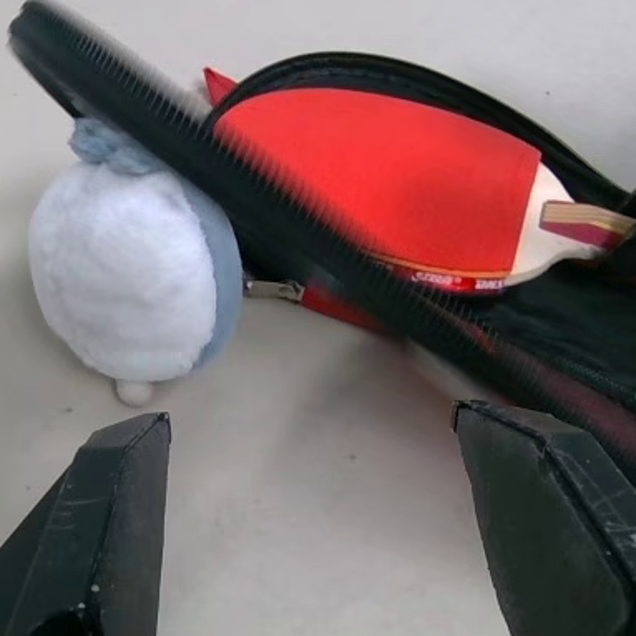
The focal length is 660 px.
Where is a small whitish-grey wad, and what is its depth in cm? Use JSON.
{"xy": [127, 278], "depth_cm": 19.2}
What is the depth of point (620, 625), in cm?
6.1
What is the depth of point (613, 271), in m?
0.259
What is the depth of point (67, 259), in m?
0.193
